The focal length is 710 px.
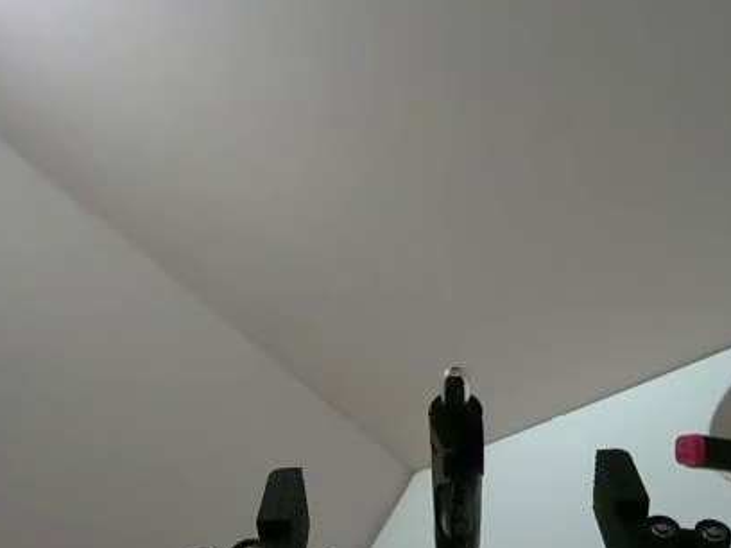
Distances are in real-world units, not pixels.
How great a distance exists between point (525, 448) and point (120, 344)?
507 mm

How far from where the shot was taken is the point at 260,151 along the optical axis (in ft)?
2.31

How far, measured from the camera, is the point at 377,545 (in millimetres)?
923

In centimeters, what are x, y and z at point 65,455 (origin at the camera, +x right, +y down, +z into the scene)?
(-33.8, 20.7, 83.3)

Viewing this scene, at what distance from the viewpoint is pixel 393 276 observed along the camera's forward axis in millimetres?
736

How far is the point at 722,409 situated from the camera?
0.33m

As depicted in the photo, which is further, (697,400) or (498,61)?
(697,400)

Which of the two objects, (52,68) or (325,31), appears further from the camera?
(52,68)

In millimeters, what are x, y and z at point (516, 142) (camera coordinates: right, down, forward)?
(117, -101, 535)

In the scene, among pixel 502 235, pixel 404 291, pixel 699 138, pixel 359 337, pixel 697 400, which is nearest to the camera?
pixel 699 138

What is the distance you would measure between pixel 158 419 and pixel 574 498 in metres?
0.52

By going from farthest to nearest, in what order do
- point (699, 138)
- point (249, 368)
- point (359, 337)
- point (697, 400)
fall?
1. point (249, 368)
2. point (359, 337)
3. point (697, 400)
4. point (699, 138)

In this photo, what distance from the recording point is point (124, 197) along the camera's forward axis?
91.4 centimetres

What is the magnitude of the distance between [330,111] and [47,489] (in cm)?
53.4

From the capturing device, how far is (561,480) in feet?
2.13

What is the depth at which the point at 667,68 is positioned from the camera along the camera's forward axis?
42.9cm

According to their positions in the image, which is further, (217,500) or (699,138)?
(217,500)

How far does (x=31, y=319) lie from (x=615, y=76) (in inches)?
28.33

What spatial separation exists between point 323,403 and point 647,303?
0.53 meters

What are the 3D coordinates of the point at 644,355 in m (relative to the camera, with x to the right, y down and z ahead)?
(0.253, 0.074, 0.619)

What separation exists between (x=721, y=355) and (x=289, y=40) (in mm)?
442

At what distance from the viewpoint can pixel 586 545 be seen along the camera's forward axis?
55.5cm

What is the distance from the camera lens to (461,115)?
545 millimetres
